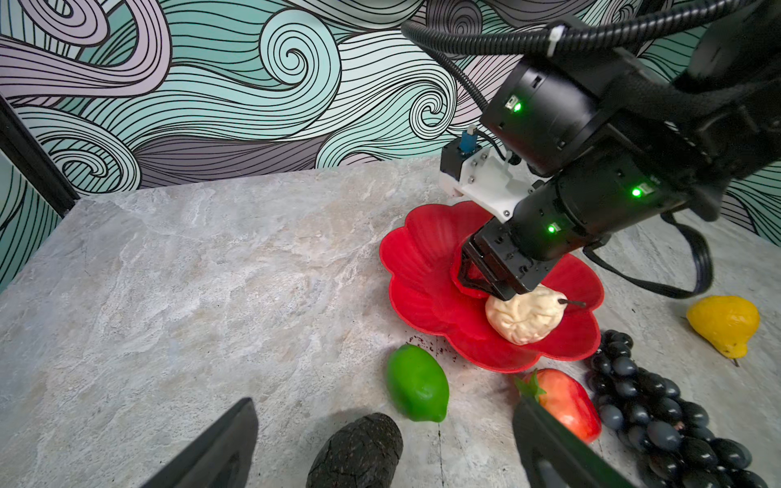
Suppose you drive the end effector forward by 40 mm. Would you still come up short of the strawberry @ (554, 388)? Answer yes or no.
yes
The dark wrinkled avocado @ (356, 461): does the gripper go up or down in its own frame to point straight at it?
down
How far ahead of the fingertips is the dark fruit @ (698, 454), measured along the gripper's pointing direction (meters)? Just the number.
0.050
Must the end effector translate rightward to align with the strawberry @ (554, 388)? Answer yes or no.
yes
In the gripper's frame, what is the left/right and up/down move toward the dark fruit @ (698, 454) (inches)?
right by 8.9, down by 4.8
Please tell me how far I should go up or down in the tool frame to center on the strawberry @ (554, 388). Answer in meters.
down by 0.113
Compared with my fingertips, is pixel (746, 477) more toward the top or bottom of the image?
bottom
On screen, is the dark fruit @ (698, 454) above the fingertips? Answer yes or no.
no
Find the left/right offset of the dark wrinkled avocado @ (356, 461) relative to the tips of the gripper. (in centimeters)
left by 1.8
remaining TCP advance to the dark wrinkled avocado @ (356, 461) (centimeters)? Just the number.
4.5
